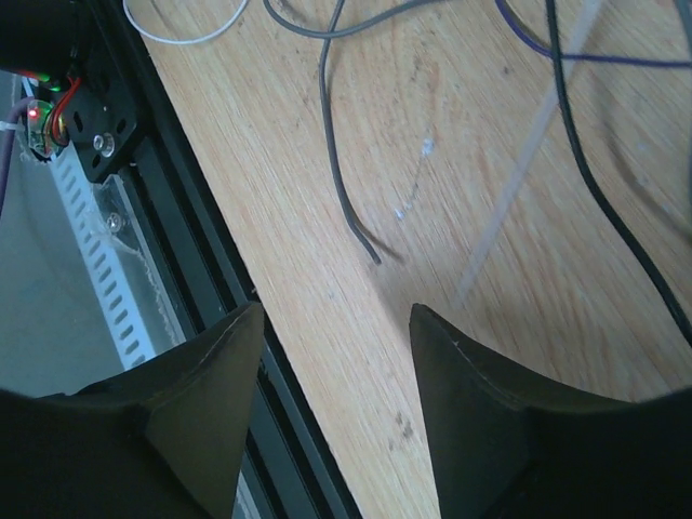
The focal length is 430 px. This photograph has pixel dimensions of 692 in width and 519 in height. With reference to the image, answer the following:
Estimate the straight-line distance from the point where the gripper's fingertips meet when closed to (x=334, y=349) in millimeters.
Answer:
55

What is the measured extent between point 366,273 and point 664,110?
11.9cm

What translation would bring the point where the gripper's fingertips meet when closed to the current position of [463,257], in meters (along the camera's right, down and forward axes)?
(0.050, -0.020, 0.016)

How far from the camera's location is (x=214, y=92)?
23.2cm

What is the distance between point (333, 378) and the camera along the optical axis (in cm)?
20.0

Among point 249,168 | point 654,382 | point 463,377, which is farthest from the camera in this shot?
point 249,168

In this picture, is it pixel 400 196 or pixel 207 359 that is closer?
pixel 207 359

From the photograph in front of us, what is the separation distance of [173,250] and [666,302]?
0.784 feet

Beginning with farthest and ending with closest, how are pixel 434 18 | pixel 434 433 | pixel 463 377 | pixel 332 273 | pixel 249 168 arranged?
pixel 249 168
pixel 332 273
pixel 434 18
pixel 434 433
pixel 463 377

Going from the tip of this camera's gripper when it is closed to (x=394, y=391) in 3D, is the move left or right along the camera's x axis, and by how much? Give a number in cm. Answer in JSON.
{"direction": "right", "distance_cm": 2.5}

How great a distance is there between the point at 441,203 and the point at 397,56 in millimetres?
65

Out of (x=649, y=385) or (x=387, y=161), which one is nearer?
(x=649, y=385)

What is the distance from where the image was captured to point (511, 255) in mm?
156

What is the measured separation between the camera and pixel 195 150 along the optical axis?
0.243 meters

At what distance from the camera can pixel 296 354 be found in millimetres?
211

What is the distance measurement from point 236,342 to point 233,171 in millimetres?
142

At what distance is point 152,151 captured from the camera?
259 millimetres

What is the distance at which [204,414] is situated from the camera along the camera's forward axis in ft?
0.278

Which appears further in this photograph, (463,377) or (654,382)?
(654,382)

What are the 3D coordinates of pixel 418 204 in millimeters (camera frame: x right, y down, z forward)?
(29, -23, 174)

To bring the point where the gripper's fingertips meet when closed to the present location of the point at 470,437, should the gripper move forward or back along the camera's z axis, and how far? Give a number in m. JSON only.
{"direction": "back", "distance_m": 0.066}

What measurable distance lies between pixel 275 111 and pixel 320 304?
98mm

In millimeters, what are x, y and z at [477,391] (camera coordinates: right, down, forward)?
(24, 24, 79)

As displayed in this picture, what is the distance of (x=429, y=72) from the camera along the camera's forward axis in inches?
6.62

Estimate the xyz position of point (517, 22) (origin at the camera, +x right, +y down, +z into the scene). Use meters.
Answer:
(0.060, -0.086, 0.150)

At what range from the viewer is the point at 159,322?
0.857ft

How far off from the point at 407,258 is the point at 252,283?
0.301ft
